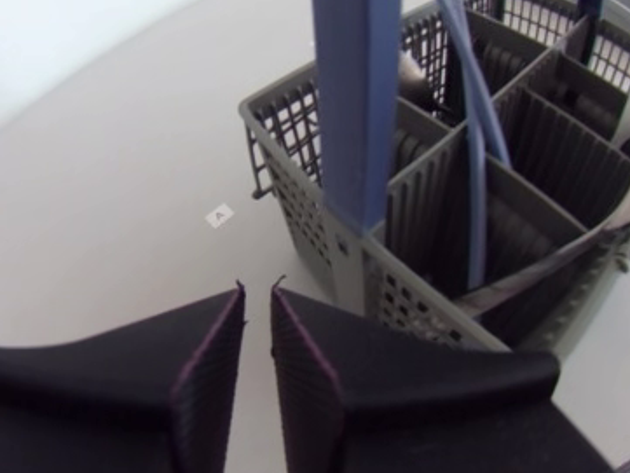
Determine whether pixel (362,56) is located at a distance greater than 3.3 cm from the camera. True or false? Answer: true
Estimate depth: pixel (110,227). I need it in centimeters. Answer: 28.3
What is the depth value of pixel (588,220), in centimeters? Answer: 15.9
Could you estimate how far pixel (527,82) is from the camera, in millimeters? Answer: 160
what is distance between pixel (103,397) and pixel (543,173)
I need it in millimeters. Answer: 196
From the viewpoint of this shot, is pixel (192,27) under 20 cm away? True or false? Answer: false
